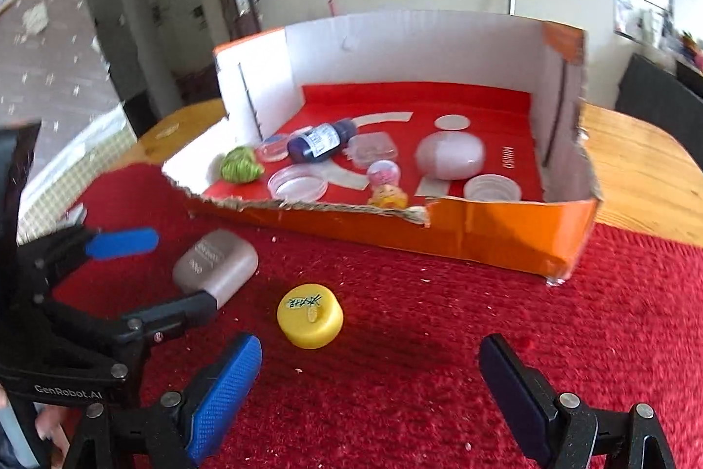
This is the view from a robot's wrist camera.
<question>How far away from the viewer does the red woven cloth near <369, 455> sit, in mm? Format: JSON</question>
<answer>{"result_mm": 107}</answer>
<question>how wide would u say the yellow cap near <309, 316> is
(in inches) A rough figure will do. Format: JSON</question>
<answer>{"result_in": 1}</answer>
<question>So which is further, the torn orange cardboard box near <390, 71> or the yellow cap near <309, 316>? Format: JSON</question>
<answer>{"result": "torn orange cardboard box"}</answer>
